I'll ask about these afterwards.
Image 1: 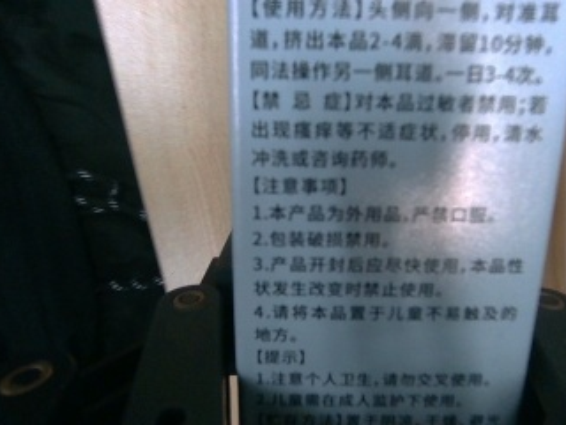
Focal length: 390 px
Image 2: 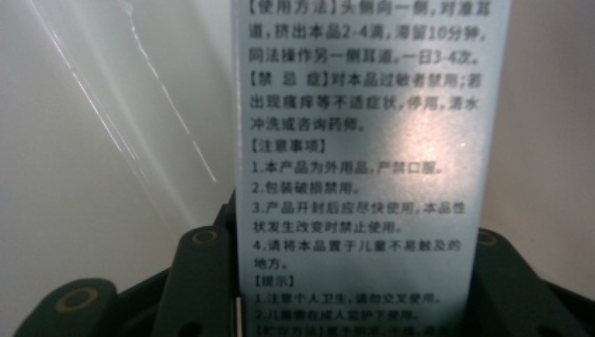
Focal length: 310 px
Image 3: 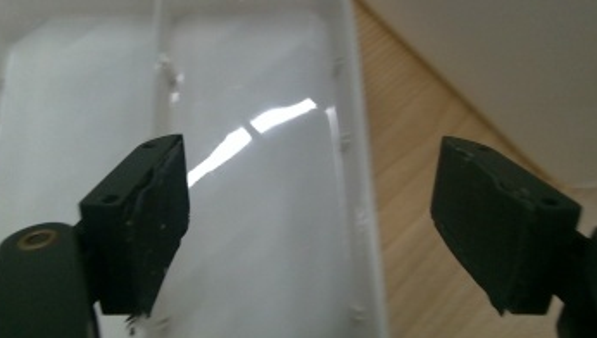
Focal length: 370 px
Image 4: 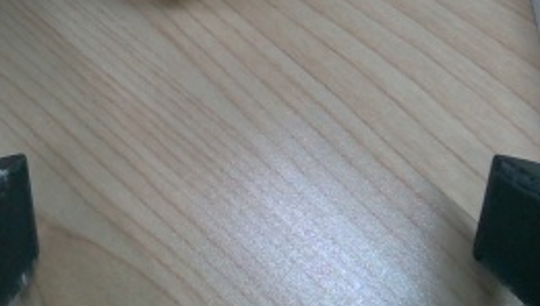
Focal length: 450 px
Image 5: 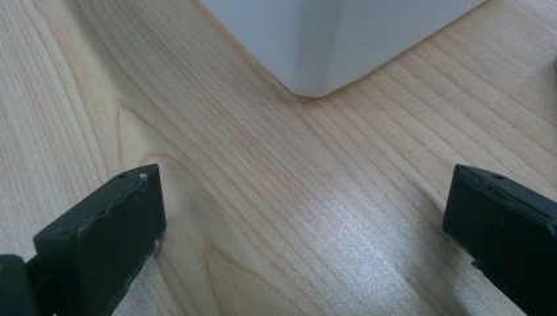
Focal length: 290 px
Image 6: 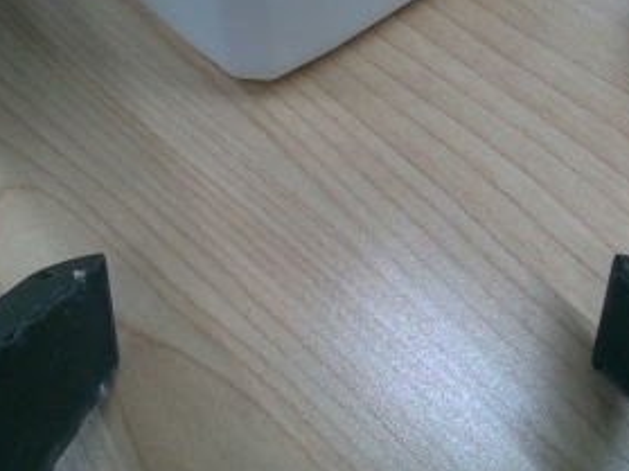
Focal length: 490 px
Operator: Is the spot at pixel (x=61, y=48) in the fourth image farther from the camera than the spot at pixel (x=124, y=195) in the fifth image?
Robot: yes
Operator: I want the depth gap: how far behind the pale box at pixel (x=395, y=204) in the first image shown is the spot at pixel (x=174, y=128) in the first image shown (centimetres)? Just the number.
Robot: 9.3
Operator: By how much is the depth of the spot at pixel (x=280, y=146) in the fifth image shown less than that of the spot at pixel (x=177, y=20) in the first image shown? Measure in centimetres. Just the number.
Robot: 3.0
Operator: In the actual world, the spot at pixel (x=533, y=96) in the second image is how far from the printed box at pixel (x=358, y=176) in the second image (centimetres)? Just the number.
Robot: 14.5
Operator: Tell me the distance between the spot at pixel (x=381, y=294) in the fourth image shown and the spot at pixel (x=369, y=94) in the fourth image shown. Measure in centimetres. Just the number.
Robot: 4.9
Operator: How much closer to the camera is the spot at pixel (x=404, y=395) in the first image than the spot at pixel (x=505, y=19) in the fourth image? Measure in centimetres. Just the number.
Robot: 6.8
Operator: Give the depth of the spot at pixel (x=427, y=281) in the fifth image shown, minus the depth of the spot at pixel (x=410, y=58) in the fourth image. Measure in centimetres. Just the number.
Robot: -3.5
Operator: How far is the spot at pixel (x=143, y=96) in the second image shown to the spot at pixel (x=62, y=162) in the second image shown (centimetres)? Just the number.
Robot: 5.4
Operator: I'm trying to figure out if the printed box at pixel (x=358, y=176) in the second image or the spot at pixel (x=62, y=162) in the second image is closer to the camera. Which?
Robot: printed box at pixel (x=358, y=176) in the second image
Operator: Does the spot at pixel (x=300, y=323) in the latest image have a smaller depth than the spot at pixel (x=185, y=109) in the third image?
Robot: yes
